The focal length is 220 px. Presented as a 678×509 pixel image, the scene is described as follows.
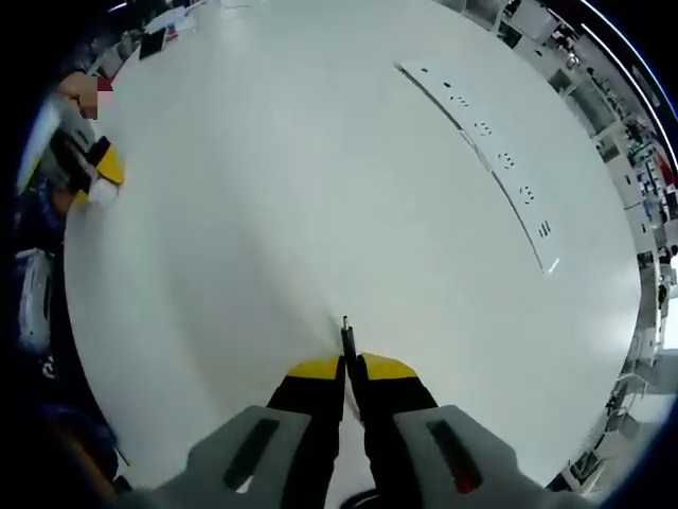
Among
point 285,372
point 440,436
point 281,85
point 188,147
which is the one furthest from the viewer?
point 281,85

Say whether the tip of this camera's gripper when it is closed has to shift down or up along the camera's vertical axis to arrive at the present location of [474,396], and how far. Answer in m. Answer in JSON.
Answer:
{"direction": "down", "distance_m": 0.062}

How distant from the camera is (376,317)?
0.15m

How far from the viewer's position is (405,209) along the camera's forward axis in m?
0.17

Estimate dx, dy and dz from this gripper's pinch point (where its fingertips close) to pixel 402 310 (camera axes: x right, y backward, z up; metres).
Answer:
(0.024, -0.024, 0.019)

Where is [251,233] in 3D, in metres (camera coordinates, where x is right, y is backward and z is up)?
(-0.073, -0.151, 0.018)

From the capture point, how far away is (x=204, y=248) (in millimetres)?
145

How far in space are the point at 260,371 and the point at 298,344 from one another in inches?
1.44

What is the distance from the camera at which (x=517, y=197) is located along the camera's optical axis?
18.2cm

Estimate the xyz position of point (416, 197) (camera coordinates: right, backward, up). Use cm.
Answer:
(5.2, -16.9, 4.8)

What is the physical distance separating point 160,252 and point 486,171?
12.44 inches

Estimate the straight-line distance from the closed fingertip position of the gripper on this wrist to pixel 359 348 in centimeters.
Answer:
1.8

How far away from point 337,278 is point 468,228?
0.381ft

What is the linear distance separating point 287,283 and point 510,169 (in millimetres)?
253

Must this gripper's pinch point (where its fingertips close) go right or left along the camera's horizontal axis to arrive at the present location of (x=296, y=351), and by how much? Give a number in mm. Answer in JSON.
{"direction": "left", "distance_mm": 49}

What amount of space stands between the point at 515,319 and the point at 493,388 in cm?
6.6

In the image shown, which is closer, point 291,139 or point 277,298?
point 277,298

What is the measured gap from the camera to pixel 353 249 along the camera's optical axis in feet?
0.51

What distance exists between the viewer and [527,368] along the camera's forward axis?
15.1 cm

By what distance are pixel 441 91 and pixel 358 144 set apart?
15.0cm

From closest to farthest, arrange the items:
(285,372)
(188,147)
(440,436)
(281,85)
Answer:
(440,436) → (285,372) → (188,147) → (281,85)

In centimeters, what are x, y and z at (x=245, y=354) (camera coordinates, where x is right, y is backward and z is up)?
(-7.5, -13.5, -6.8)

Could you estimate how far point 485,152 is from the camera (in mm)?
189

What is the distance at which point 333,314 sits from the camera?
0.15 metres

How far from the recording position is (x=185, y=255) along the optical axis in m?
0.14

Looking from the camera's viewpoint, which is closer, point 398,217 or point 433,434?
point 433,434

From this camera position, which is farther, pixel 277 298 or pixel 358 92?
pixel 358 92
